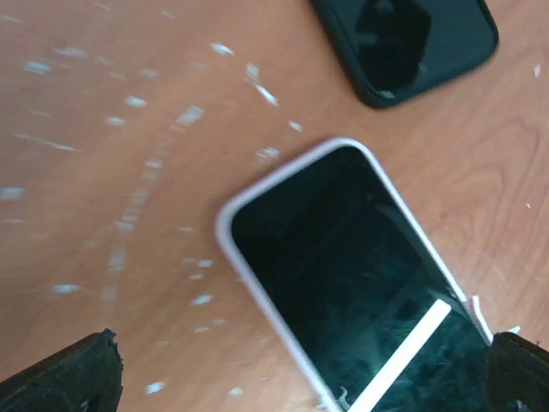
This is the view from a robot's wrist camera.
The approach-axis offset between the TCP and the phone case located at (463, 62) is 12.3 centimeters.
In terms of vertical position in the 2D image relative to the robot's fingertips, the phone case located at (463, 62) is further up.
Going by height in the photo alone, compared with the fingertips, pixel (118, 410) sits lower.
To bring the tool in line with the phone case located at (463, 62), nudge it right.
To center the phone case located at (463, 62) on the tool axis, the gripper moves 7.6 centimeters right and 6.1 centimeters up.
